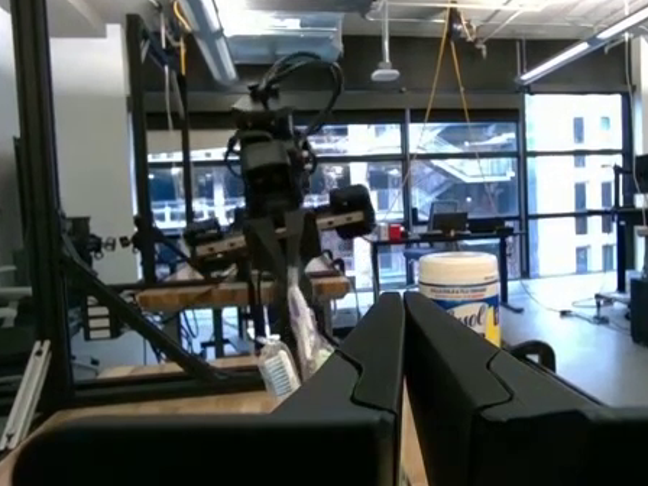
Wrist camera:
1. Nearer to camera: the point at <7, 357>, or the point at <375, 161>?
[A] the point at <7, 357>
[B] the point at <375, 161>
A
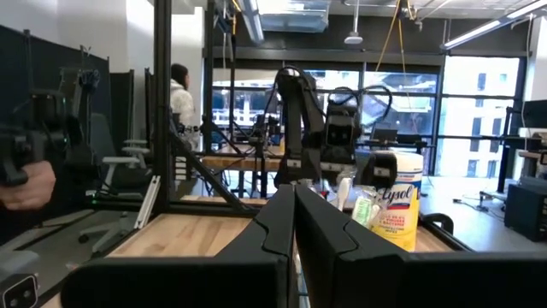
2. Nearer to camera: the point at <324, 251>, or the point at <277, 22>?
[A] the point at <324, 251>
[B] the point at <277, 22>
A
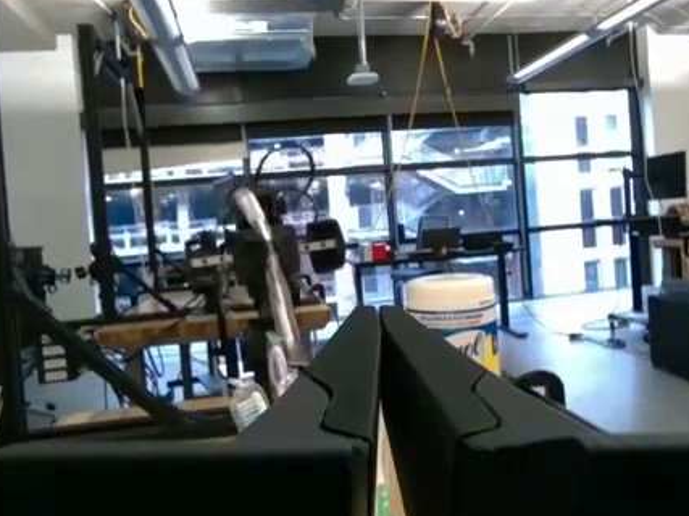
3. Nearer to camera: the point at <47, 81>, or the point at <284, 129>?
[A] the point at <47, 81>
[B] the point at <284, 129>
A
